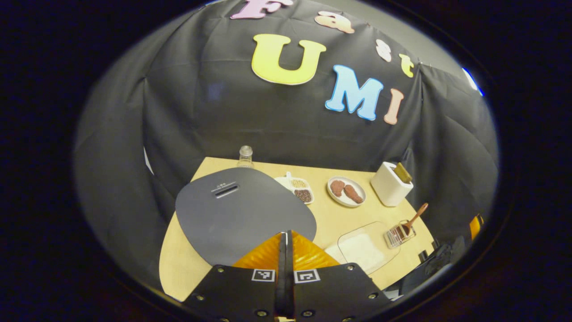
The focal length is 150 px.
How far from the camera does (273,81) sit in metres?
0.54

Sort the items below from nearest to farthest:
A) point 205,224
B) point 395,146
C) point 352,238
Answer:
point 205,224 < point 352,238 < point 395,146

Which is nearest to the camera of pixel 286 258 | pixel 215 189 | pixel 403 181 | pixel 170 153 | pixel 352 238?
pixel 286 258

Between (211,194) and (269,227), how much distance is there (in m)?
0.14

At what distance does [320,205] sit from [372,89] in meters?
0.80

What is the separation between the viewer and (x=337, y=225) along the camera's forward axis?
478 millimetres

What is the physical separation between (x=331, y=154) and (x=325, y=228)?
1.756 feet

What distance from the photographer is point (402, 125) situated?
2.707 ft

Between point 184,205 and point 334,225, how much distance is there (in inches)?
19.41

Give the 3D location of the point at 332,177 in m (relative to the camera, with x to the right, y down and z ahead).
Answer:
(0.232, 0.070, 0.706)

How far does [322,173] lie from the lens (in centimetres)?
80.5

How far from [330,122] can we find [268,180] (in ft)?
1.84

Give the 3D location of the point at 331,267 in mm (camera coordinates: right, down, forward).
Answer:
(30, 77, 68)

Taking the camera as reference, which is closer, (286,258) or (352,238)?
(286,258)

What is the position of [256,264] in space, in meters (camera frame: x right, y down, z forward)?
(-0.023, 0.086, 0.083)

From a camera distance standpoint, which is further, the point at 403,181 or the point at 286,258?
the point at 403,181

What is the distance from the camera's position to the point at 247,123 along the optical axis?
0.64 metres

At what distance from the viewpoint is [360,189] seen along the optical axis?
681mm

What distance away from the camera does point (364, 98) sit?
2.161 feet

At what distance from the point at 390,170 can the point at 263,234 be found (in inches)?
28.66

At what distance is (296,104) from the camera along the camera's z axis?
632 mm

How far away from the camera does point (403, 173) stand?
0.55 metres

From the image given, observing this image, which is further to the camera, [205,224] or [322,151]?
[322,151]
